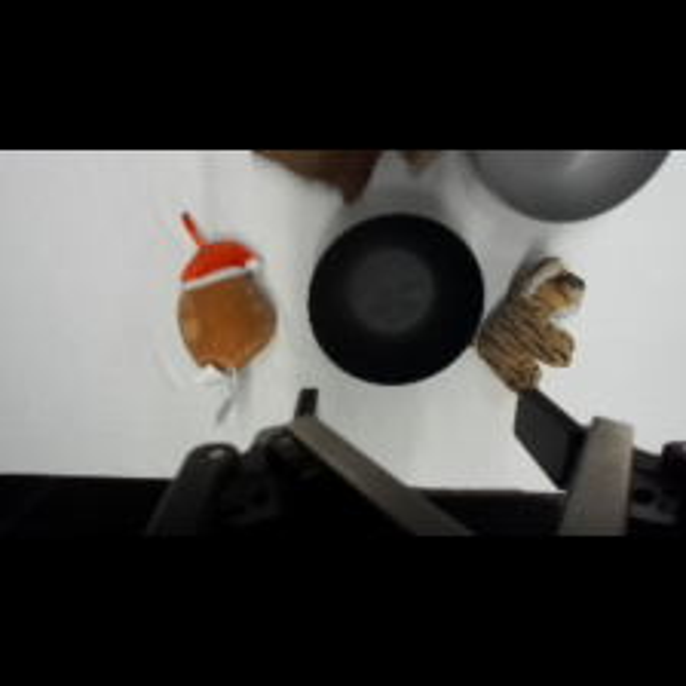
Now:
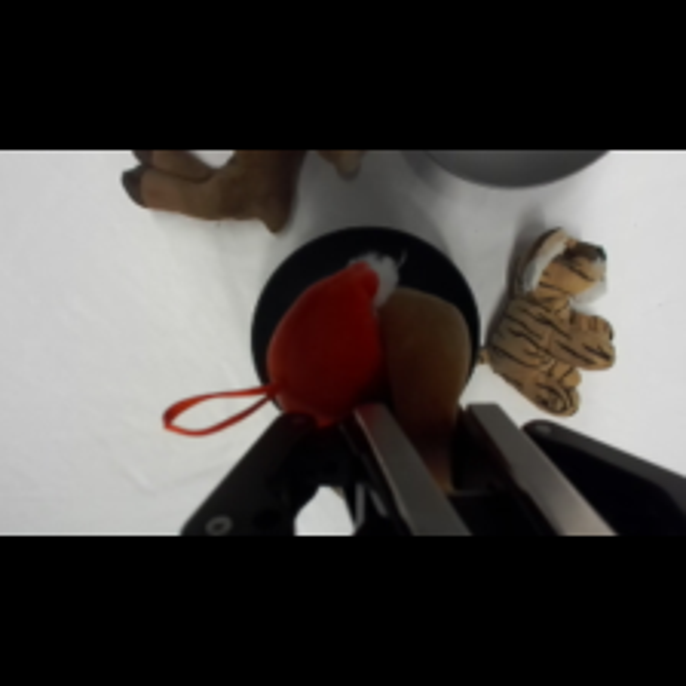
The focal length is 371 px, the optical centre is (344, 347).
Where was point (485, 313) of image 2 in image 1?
[487, 309]
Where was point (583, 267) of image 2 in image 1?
[566, 291]
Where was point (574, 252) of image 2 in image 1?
[563, 278]
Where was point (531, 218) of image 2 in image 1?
[538, 246]
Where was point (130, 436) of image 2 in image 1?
[174, 335]
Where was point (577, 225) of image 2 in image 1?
[570, 259]
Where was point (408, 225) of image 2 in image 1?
[448, 224]
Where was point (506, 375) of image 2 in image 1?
[489, 358]
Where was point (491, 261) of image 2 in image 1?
[501, 270]
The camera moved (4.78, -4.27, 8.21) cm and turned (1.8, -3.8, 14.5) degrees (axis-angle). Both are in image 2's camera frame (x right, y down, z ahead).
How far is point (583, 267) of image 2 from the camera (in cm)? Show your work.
Same point in image 1: (566, 291)
Lens distortion: small
Without the rotation = (566, 291) rotated by (-1.8, 3.8, -14.5) degrees = (578, 242)
Parallax in y = 242 - 267 = -25 px
Pixels from centre = 242 - 347 = -105 px
Depth = (focal length * move down - pixels from centre * move ahead) / parallax = (371 * (-4.27) - (-105) * 8.21) / (-25) = (-1584.17 - (-862.05)) / (-25) = -722.12 / (-25) = 28.9 cm
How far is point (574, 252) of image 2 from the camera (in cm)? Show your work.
Same point in image 1: (563, 278)
Lens distortion: small
Without the rotation = (563, 278) rotated by (-1.8, 3.8, -14.5) degrees = (571, 230)
Parallax in y = 230 - 252 = -22 px
Pixels from centre = 230 - 347 = -117 px
Depth = (focal length * move down - pixels from centre * move ahead) / parallax = (371 * (-4.27) - (-117) * 8.21) / (-22) = (-1584.17 - (-960.57)) / (-22) = -623.6 / (-22) = 28.3 cm
